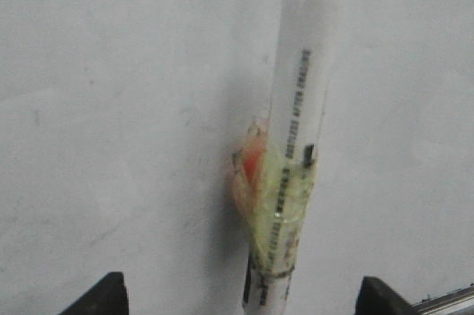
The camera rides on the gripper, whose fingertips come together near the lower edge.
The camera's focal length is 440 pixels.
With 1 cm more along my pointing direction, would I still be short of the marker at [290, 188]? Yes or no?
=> yes
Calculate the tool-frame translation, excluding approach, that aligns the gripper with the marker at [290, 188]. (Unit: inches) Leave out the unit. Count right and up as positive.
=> 0.5, 1.0
